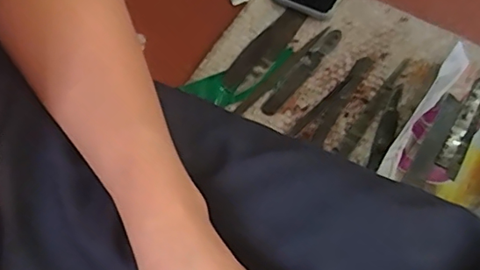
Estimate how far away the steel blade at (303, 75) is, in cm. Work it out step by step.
Edge pixels: (339, 30), (263, 114)
Real size ≈ 13.2 cm
Size in pixels = √((339 - 263)² + (114 - 30)²) = 113 px
Focal length ≈ 540 px
Depth = focal length · real size / size in pixels = 540 · 13.2 / 113 = 63.1 cm
